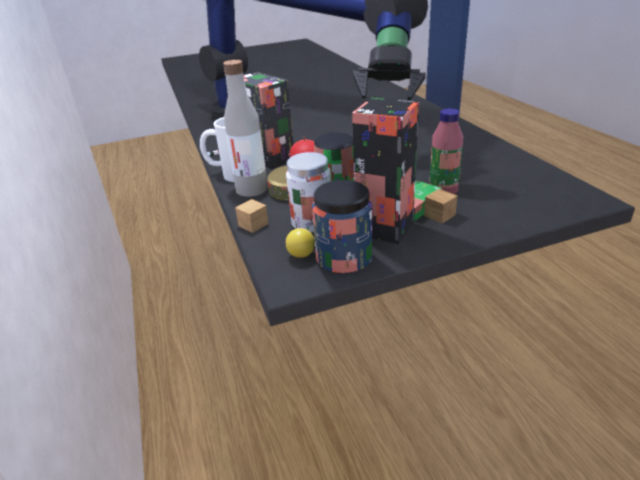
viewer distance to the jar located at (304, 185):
73.2 cm
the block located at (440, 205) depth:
77.1 cm
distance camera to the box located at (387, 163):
68.0 cm
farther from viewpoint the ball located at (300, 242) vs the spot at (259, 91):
the spot at (259, 91)
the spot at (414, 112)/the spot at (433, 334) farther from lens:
the spot at (433, 334)
